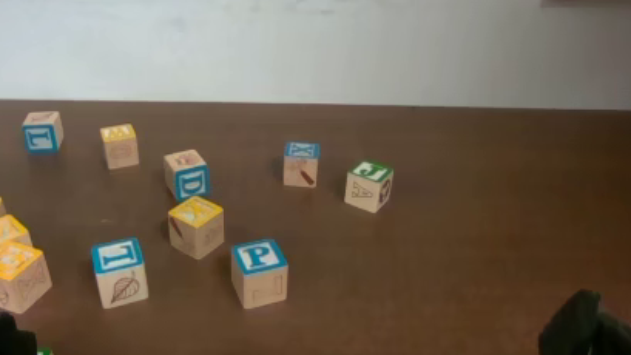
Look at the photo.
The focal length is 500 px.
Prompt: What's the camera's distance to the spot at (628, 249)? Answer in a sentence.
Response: The camera sees the spot at (628, 249) at a depth of 16.6 inches.

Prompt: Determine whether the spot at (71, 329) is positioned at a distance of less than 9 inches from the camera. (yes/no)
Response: no

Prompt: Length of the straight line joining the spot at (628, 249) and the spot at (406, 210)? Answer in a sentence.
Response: Measured point to point, the spot at (628, 249) and the spot at (406, 210) are 6.8 inches apart.

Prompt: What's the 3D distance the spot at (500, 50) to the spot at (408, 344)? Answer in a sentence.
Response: In the real scene, the spot at (500, 50) and the spot at (408, 344) are separated by 17.0 inches, point to point.

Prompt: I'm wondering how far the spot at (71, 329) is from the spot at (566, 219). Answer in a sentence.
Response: Going straight from the spot at (566, 219) to the spot at (71, 329) covers 15.8 inches.

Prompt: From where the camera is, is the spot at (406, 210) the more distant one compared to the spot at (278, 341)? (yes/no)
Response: yes

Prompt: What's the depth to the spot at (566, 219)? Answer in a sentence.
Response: The camera's distance to the spot at (566, 219) comes out to 17.8 inches.

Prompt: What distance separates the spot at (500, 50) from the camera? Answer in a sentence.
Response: The distance from the camera to the spot at (500, 50) is 24.5 inches.

